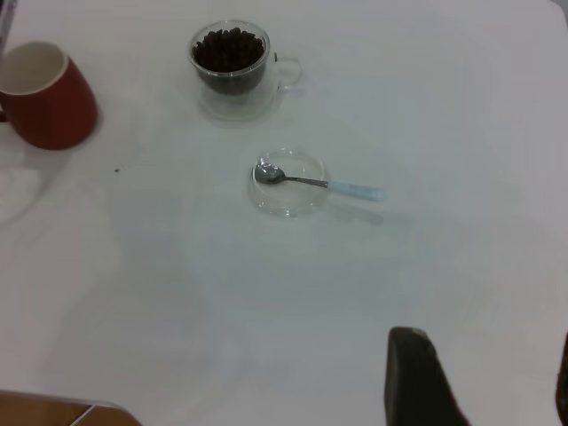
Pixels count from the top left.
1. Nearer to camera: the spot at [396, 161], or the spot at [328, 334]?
I'd say the spot at [328, 334].
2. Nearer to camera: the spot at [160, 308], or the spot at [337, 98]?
I'd say the spot at [160, 308].
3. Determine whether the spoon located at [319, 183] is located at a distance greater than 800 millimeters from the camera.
No.
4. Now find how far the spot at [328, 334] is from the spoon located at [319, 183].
roughly 164 millimeters
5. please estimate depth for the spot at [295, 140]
Around 599 millimeters.
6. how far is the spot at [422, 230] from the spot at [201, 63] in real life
Looks like 284 millimeters.
